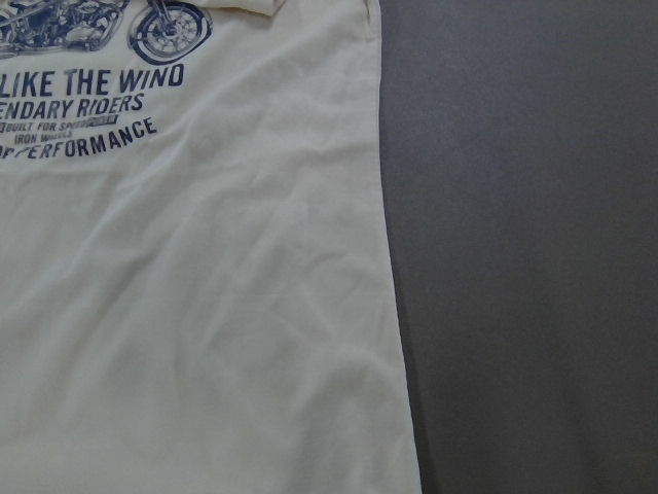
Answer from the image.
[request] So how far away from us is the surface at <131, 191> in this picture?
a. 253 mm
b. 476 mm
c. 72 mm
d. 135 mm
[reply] a
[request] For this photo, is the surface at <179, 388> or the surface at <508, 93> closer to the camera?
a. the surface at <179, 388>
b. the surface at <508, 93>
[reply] a
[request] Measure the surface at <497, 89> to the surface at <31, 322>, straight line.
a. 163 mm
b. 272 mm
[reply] b
